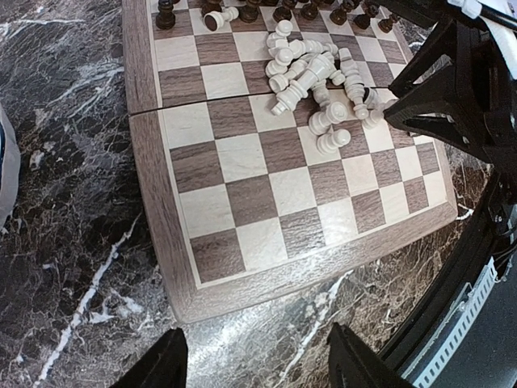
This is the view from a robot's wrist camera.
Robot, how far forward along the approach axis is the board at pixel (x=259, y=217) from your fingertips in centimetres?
~9.9 centimetres.
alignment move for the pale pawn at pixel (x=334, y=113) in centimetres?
Right by 5.1 centimetres; up by 6.6 centimetres.
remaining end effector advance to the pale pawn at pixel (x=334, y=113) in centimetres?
~11.6 centimetres.
